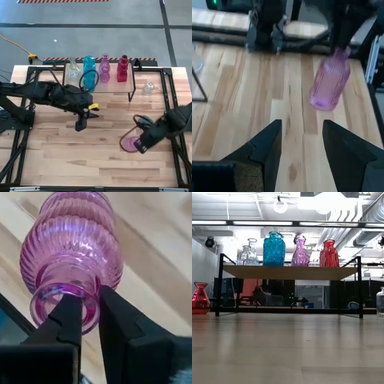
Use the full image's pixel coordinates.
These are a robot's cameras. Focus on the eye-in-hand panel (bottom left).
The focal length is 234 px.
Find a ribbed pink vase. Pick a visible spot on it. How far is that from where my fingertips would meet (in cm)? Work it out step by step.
Where the fingertips would meet: pixel (89, 297), depth ≈ 10.9 cm
Ribbed pink vase: pixel (73, 251), depth ≈ 12.2 cm
Forward = object depth - fingertip depth = 12.2 - 10.9 = 1.3 cm
Right of the fingertips ≈ -0.7 cm
Down from the fingertips ≈ -2.2 cm
Distance = √(forward² + right² + down²) = √(1.3² + (-0.7)² + (-2.2)²) = 2.6 cm
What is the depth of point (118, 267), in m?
0.134
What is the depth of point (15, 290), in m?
0.388
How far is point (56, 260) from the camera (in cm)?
11.9
